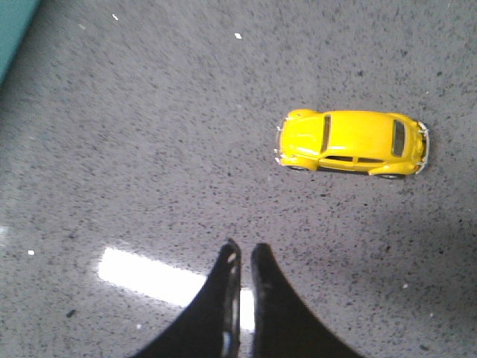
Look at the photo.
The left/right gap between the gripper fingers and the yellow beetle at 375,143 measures 3.7 in to the right.
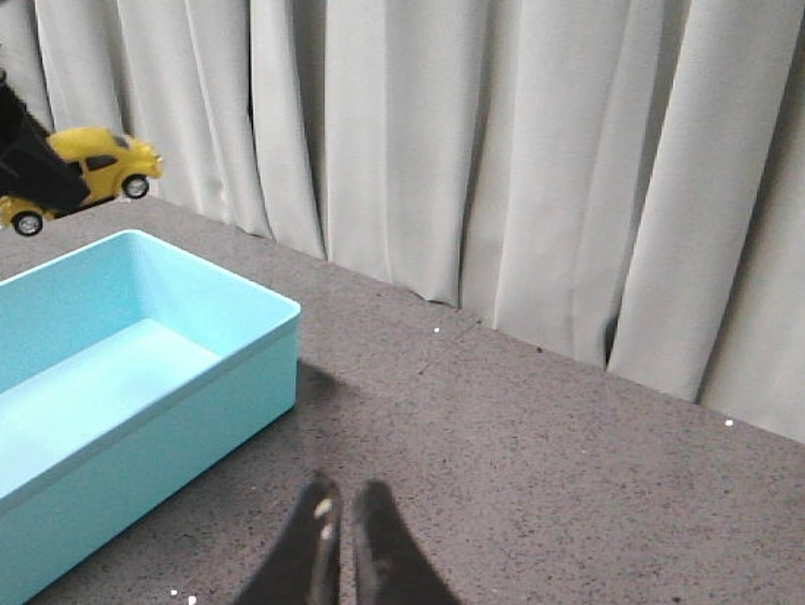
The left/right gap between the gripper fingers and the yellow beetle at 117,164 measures 5.3 in to the left.
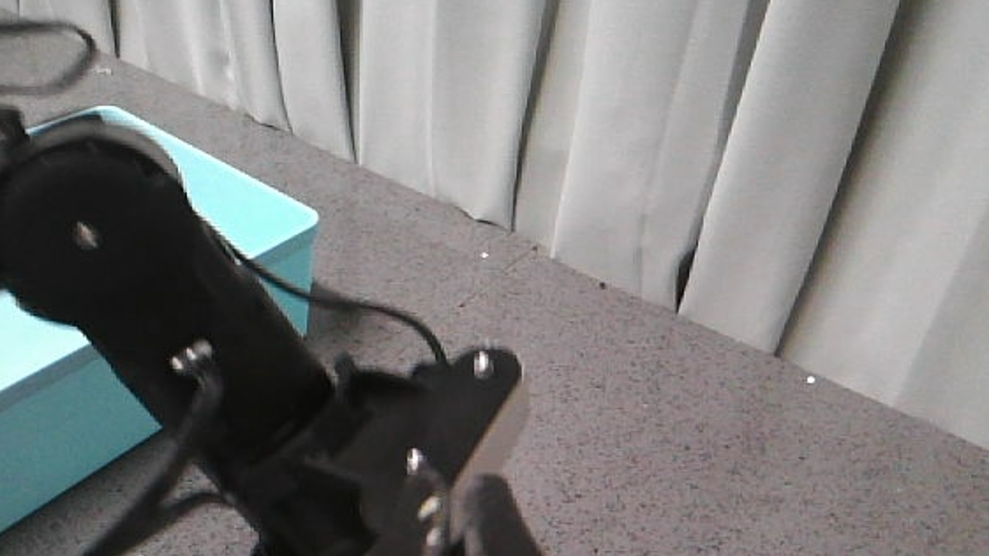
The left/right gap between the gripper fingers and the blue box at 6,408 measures 8.6 in to the left.
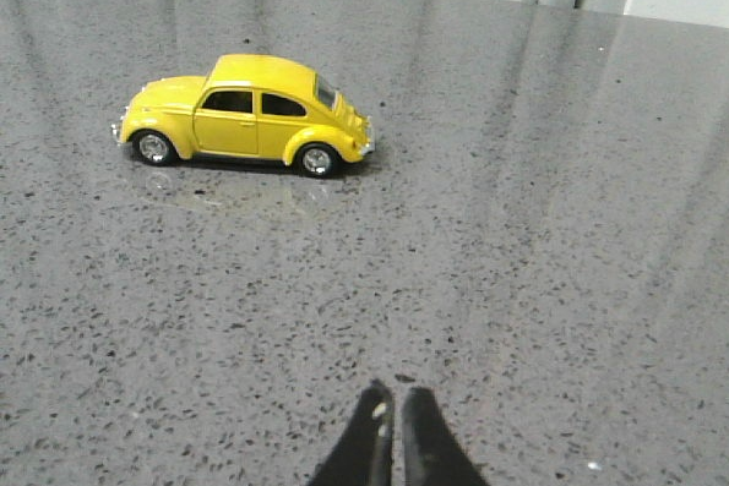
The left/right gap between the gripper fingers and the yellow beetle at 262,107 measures 2.1 in to the left.
